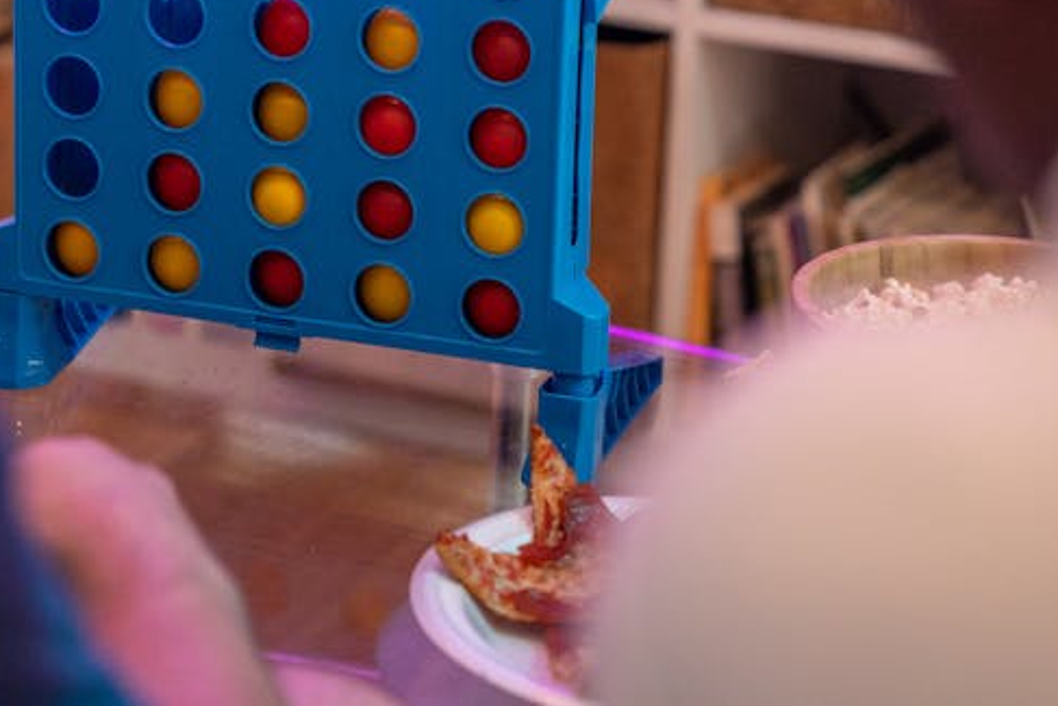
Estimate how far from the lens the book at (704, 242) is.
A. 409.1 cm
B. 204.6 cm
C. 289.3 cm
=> C
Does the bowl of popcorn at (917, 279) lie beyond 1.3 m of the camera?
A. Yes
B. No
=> A
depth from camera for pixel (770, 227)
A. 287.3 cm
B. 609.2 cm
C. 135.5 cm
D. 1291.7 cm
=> A
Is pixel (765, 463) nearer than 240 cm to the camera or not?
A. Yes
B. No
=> A
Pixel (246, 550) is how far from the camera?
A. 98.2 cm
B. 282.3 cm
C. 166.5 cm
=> C
